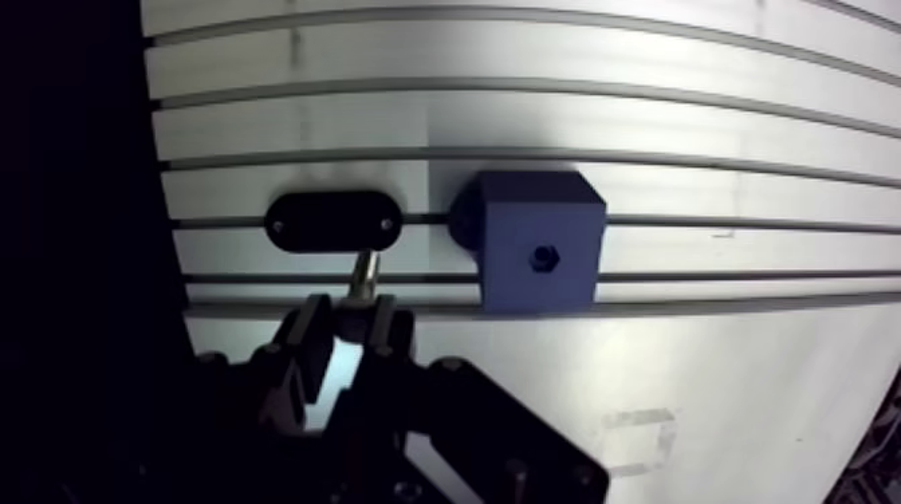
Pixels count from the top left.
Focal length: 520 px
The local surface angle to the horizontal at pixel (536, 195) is 84 deg.
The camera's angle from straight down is 23 deg.
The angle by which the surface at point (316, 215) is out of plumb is 71 deg.
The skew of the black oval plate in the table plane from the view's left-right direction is 2 deg.
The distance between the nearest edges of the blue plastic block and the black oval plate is 4 cm.
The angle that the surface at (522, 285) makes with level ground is 2 deg.
